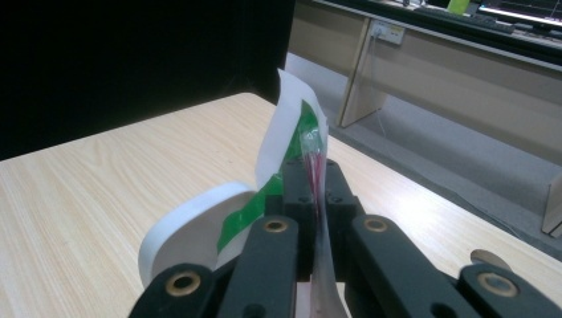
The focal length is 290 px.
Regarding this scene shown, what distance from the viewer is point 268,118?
57.4cm

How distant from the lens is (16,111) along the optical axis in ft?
2.380

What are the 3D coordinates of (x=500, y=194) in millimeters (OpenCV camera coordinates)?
(1220, 195, 1585)

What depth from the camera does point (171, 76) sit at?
3.383 ft

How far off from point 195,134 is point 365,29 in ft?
4.522

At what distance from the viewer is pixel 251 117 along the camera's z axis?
0.571m

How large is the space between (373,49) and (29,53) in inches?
59.04

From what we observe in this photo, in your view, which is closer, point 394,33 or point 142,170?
point 142,170

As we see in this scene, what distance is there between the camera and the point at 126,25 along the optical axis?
837 millimetres

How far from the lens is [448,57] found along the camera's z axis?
134.3 centimetres

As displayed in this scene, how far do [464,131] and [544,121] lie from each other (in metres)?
1.008

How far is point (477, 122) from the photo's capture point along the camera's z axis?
53.29 inches

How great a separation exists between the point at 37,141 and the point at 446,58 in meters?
1.619

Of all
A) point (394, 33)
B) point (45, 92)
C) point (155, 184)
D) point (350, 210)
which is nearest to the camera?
point (350, 210)

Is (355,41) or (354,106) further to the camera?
(354,106)

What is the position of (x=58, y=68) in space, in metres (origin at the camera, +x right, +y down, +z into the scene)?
(-0.584, -0.239, 0.753)

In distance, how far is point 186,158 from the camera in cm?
44.5

